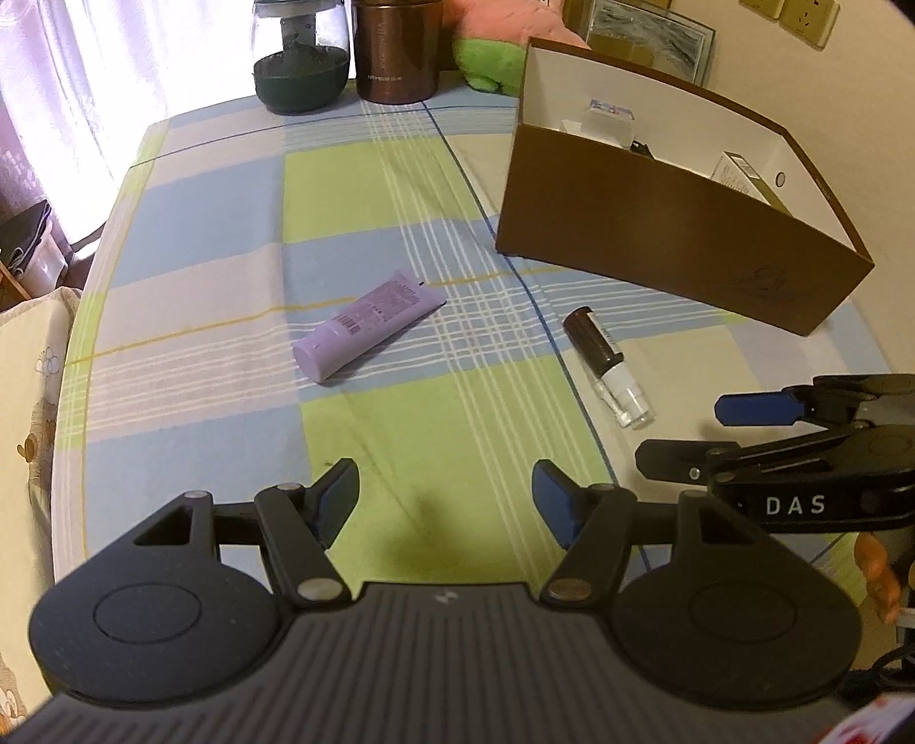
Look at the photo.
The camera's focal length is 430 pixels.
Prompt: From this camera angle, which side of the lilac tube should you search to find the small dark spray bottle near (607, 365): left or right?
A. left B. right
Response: B

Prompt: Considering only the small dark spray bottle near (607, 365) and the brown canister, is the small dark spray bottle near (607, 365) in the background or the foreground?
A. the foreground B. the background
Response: A

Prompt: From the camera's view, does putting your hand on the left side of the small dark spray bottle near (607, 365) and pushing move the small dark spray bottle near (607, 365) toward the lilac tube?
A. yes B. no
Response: B

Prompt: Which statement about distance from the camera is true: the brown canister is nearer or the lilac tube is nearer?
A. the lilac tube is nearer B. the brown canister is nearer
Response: A

